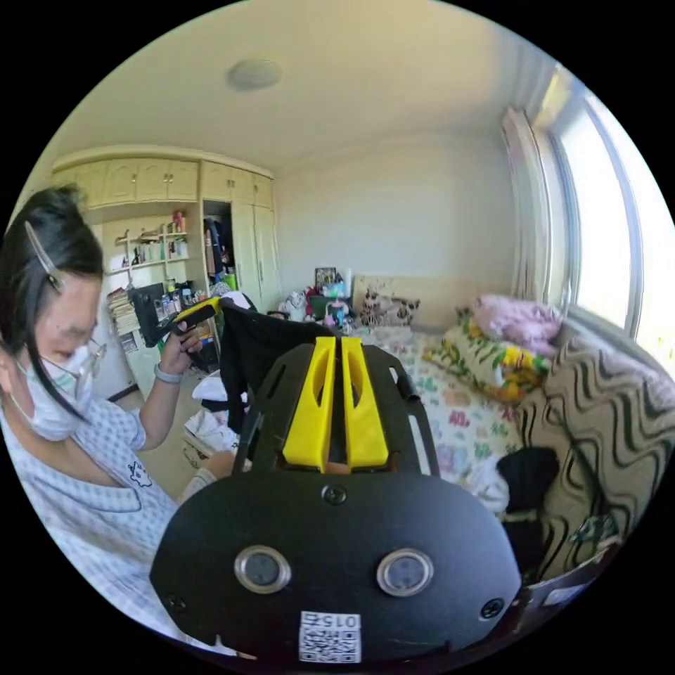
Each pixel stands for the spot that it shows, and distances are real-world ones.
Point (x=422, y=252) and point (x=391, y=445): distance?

8.1 feet

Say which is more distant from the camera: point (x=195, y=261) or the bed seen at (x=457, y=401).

point (x=195, y=261)

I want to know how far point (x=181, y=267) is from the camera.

6.7 feet

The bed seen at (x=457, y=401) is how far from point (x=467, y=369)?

1.0 feet

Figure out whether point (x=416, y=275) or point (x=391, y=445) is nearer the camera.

point (x=391, y=445)

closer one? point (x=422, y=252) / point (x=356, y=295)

point (x=422, y=252)

